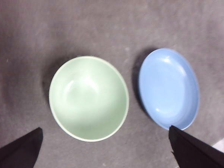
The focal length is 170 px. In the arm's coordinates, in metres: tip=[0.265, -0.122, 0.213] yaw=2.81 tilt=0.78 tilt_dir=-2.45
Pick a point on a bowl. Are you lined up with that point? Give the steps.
Bowl: pixel (89, 98)
Spot straight below the gripper: (55, 137)
Gap right in the image ≈ 0.054 m
Gap up in the image ≈ 0.069 m
Image right, in the arm's axes = (cos(yaw), sin(yaw)) = (cos(2.81), sin(2.81)) = (-0.946, 0.326)
Image up, in the arm's axes = (-sin(yaw), cos(yaw)) = (-0.326, -0.946)
Move = gap right * image right + gap up * image up = 0.054 * (-0.946, 0.326) + 0.069 * (-0.326, -0.946) = (-0.074, -0.048) m
Target = tip + move = (0.265, -0.122) + (-0.074, -0.048) = (0.191, -0.170) m
Length of the move = sqrt((-0.074)^2 + (-0.048)^2) = 0.088 m
Lined up (within 0.02 m)? 0.088 >= 0.02, so no
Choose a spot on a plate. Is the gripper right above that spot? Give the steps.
Plate: pixel (168, 88)
Spot straight below the gripper: (55, 137)
Gap right in the image ≈ 0.273 m
Gap up in the image ≈ 0.122 m
Image right, in the arm's axes = (cos(yaw), sin(yaw)) = (cos(2.81), sin(2.81)) = (-0.946, 0.326)
Image up, in the arm's axes = (-sin(yaw), cos(yaw)) = (-0.326, -0.946)
Move = gap right * image right + gap up * image up = 0.273 * (-0.946, 0.326) + 0.122 * (-0.326, -0.946) = (-0.298, -0.026) m
Target = tip + move = (0.265, -0.122) + (-0.298, -0.026) = (-0.033, -0.148) m
Length of the move = sqrt((-0.298)^2 + (-0.026)^2) = 0.299 m
Lined up (within 0.02 m)? 0.299 >= 0.02, so no
